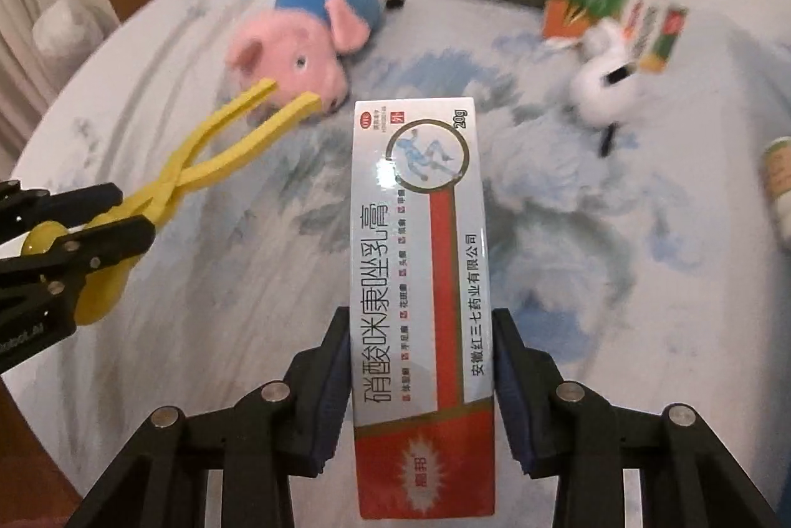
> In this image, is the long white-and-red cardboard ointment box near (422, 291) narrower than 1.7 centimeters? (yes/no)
No
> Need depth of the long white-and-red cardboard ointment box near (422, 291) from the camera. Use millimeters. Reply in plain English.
The long white-and-red cardboard ointment box near (422, 291) is at a depth of 109 millimeters.
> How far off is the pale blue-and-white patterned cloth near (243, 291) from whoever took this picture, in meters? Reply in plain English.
The depth of the pale blue-and-white patterned cloth near (243, 291) is 0.23 meters.
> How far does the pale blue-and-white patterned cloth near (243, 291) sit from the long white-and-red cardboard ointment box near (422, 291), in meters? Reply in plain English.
The real-world distance between the long white-and-red cardboard ointment box near (422, 291) and the pale blue-and-white patterned cloth near (243, 291) is approximately 0.17 meters.
